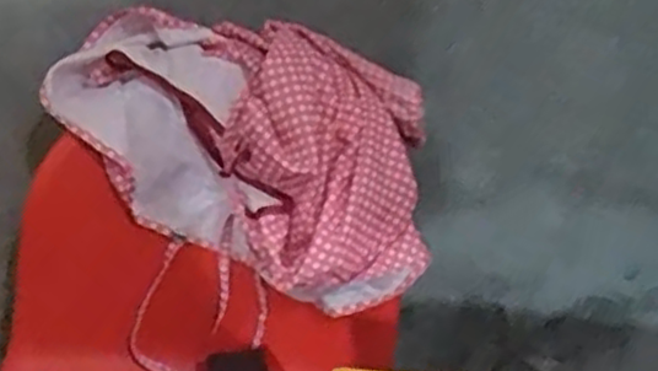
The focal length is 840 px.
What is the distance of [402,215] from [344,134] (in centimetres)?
8.2

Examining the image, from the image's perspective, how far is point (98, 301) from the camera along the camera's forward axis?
0.720 metres

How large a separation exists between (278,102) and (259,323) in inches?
8.40

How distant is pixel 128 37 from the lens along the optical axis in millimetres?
677

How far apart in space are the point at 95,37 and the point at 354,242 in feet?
0.898

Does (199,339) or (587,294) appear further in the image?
(587,294)

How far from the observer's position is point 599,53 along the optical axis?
82.4 cm

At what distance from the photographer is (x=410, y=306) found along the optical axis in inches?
36.71

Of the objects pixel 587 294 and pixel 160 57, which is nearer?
pixel 160 57

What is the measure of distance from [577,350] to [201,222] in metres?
0.463

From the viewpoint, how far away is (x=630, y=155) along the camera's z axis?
0.856m

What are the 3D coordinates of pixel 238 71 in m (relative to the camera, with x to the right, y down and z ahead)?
(-0.072, -0.091, 0.674)

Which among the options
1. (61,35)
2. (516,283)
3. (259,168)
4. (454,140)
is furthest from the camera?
(516,283)

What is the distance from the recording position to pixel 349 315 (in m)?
0.719

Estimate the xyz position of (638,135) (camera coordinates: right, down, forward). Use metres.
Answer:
(0.310, -0.050, 0.836)

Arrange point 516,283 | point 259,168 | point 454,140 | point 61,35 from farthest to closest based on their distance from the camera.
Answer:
point 516,283 > point 454,140 > point 61,35 > point 259,168

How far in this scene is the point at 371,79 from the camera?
69.4 centimetres

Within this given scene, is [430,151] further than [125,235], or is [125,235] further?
[430,151]

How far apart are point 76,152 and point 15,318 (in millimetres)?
163

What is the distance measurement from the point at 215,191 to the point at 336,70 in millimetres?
140

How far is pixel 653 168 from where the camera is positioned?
2.817 feet

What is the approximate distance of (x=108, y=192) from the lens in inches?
26.56

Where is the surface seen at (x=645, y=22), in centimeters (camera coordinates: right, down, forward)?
(27.8, -14.3, 73.4)
